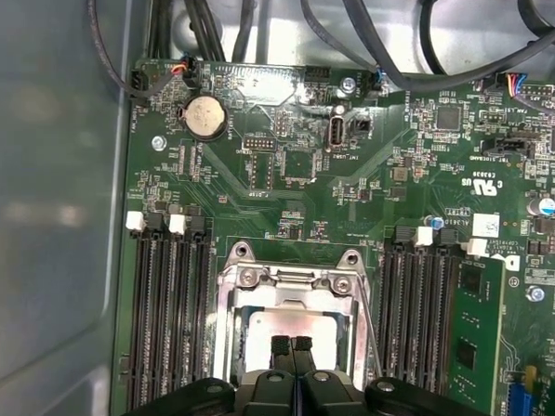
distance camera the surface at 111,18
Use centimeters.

Its depth is about 16.7 centimeters.

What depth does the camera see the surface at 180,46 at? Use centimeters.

About 20.4 centimeters.

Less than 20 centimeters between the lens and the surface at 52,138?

yes

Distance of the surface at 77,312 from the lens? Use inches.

Its depth is about 6.1 inches.

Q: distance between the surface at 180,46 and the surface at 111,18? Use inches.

roughly 1.7 inches

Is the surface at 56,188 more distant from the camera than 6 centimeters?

yes

